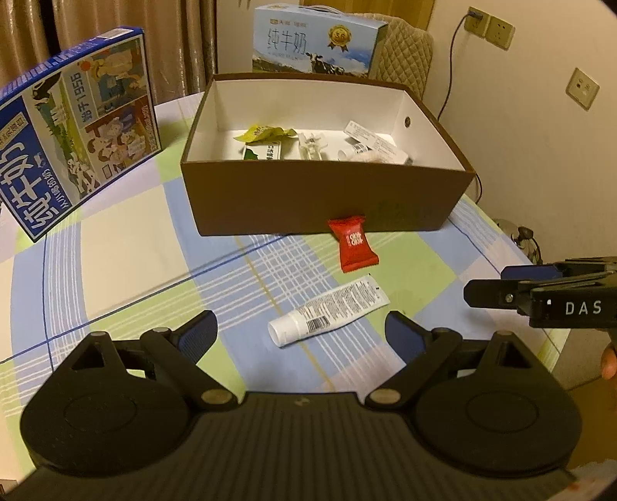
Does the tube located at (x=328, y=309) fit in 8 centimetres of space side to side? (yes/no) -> Yes
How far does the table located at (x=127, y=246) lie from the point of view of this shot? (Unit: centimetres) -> 32.8 centimetres
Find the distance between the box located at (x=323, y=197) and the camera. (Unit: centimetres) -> 31.4 centimetres
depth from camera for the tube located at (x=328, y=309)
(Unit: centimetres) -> 29.6 centimetres
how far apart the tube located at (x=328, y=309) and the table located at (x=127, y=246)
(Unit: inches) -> 10.5 inches
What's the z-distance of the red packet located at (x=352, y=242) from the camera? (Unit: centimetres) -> 33.9 centimetres
